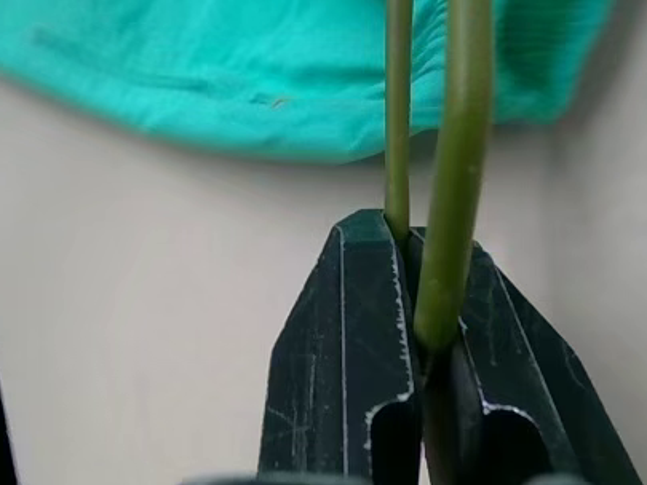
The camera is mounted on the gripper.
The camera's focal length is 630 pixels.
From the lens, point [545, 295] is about 13.2 cm away.
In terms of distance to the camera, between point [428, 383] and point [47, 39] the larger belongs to point [47, 39].
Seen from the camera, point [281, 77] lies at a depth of 17.9 cm.
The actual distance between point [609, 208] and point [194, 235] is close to 11.0 cm.
